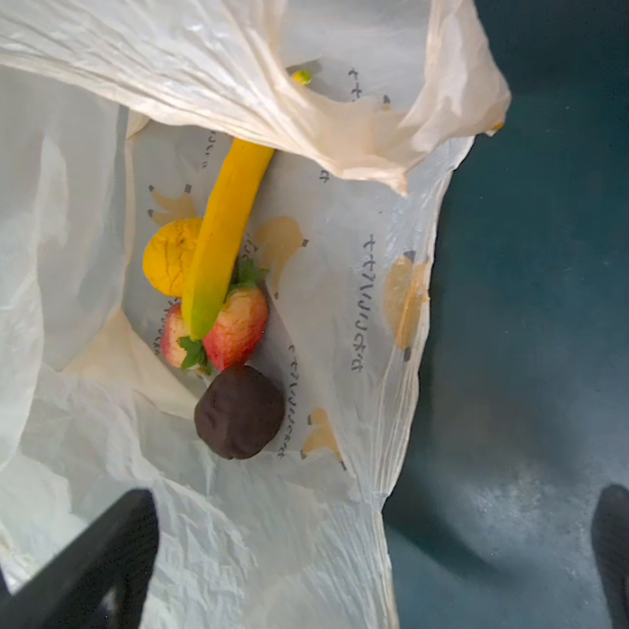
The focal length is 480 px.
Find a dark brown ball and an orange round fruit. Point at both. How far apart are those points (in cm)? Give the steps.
Dark brown ball: pixel (239, 412), depth ≈ 34.4 cm
Orange round fruit: pixel (168, 260), depth ≈ 37.9 cm
Difference across the image ≈ 12.1 cm
Depth difference = 37.9 - 34.4 = 3.5 cm
Total distance = sqrt(difference across the image^2 + depth difference^2) = sqrt(12.1^2 + 3.5^2) = 12.6 cm
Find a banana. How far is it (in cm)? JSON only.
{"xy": [223, 230], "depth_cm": 36.0}
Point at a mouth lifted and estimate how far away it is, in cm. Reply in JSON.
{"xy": [187, 39], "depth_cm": 14.0}
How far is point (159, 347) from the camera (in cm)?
42.8
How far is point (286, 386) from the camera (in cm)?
36.0
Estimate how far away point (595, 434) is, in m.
0.23
